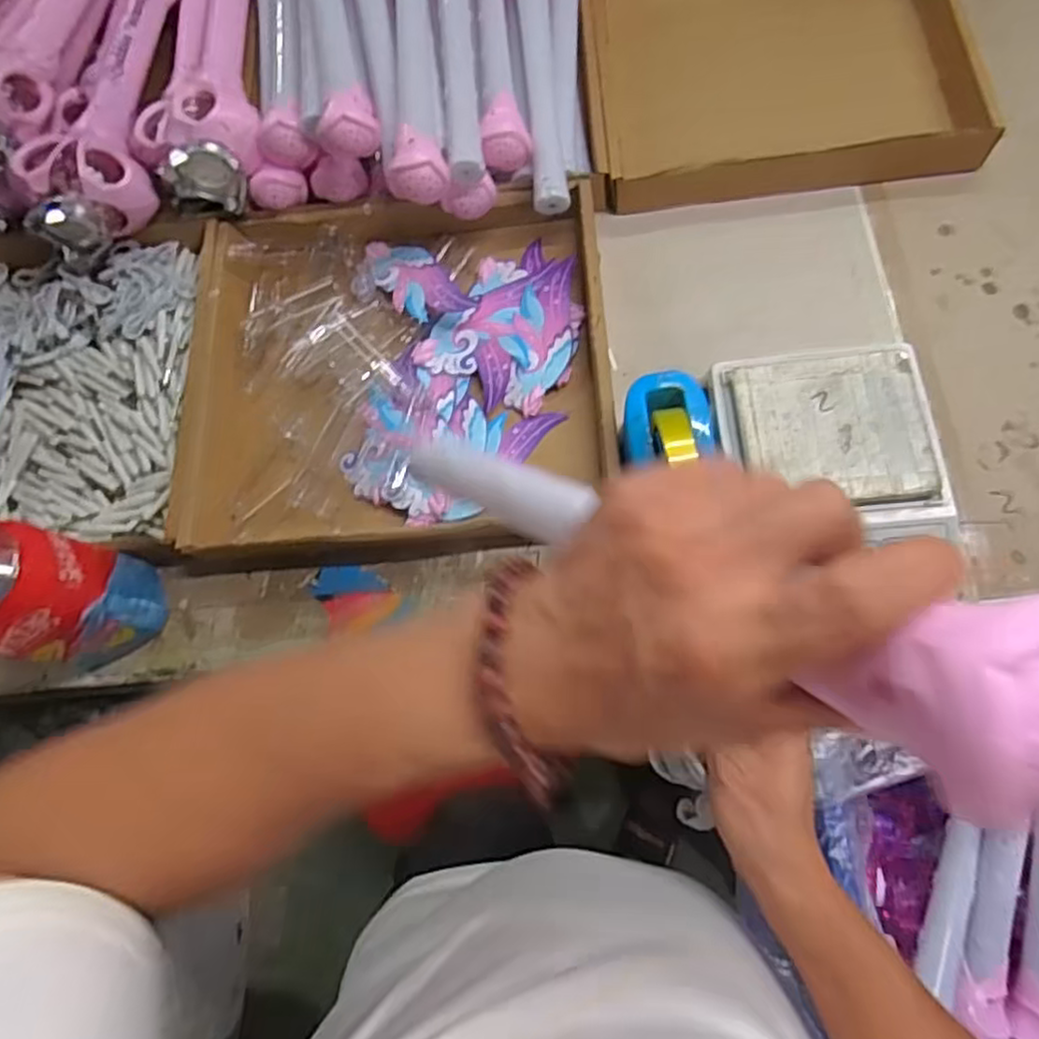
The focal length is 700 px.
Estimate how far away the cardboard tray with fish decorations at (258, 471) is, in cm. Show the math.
Opposite edges: (183, 400), (614, 400)
True size ≈ 41.1 cm
Apparent size = 614 - 183 = 431 px
Distance = focal length * true size / apparent size = 700 * 41.1 / 431 = 66.8 cm
